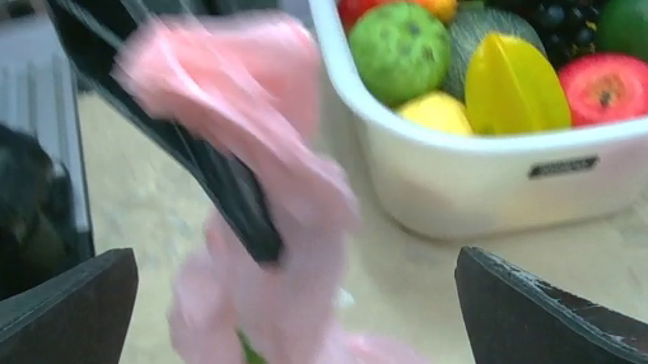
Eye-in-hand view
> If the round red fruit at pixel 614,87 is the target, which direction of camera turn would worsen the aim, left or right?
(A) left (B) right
(A)
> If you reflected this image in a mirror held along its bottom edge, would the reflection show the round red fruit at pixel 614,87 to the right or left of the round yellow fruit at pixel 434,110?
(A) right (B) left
(A)
